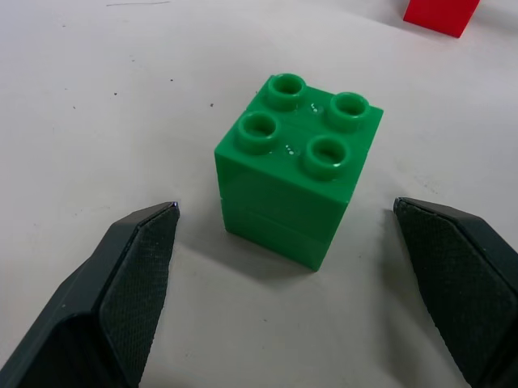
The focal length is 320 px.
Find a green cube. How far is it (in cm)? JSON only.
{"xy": [290, 158], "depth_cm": 7.2}
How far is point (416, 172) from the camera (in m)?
0.112
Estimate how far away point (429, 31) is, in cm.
16.2
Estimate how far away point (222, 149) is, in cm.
7.3
